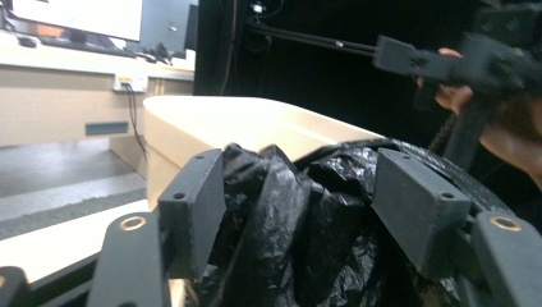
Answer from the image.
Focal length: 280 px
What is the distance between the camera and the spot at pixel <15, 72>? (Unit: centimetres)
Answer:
113 centimetres
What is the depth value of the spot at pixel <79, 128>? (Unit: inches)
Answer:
55 inches
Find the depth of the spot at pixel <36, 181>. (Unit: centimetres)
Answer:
153 centimetres
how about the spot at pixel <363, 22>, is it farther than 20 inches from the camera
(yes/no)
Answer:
yes
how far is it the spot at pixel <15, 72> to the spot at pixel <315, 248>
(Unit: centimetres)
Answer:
152 centimetres
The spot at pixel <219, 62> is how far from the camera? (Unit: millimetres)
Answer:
1525 millimetres
